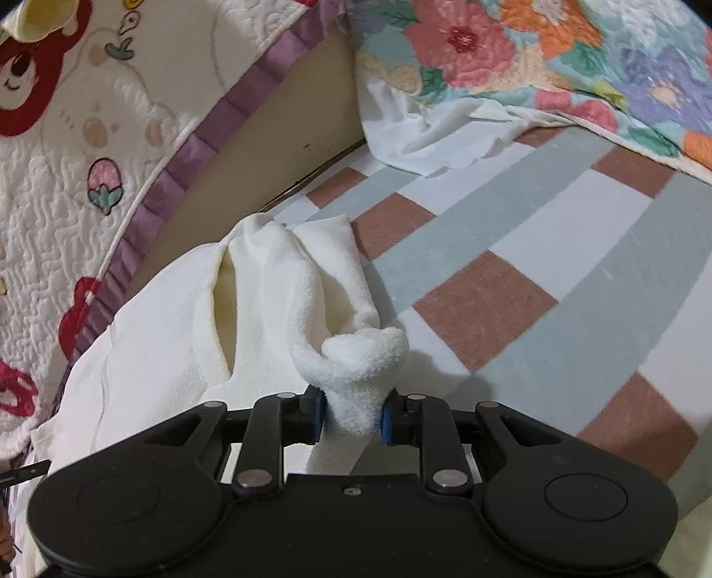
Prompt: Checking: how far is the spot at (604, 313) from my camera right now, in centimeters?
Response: It's 14.8 cm away.

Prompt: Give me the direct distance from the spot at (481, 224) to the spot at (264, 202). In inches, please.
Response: roughly 12.9 in

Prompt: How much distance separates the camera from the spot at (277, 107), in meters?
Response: 0.378 m or so.

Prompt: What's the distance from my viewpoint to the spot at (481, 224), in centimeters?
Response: Depth: 23.9 cm.

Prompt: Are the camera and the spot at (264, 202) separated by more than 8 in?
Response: Yes

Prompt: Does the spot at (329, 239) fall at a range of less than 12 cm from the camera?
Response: No

